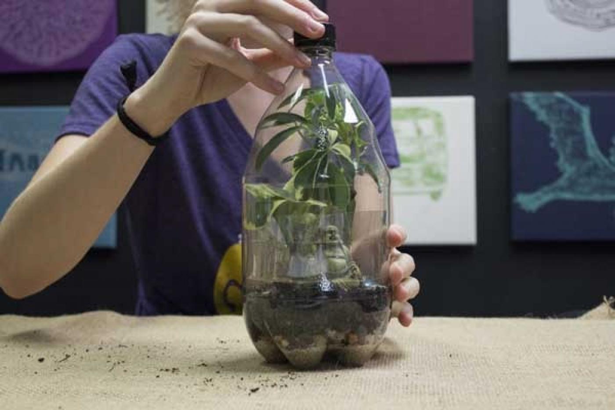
the green plant @ (312, 162) width: 11.9 centimetres
the black bottle cap @ (317, 41) vs the terrarium in bottle @ (316, 222) (larger): The terrarium in bottle
width across the terrarium in bottle @ (316, 222): 10.6 centimetres
physical length of the black wristband @ (124, 116): 7.0 centimetres
